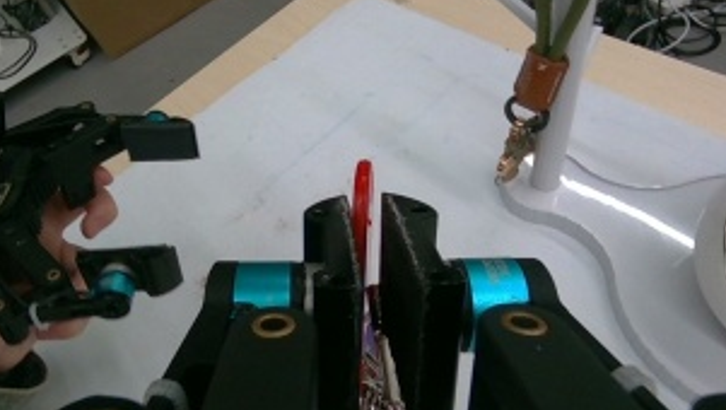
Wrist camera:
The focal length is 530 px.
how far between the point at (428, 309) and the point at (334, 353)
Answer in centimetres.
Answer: 1.6 centimetres
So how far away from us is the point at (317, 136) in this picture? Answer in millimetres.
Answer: 478 millimetres
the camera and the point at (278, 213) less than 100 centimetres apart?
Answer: yes
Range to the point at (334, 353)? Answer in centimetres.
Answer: 8.0 centimetres
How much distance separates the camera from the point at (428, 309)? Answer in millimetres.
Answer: 79 millimetres
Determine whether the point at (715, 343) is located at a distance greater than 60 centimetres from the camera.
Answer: no
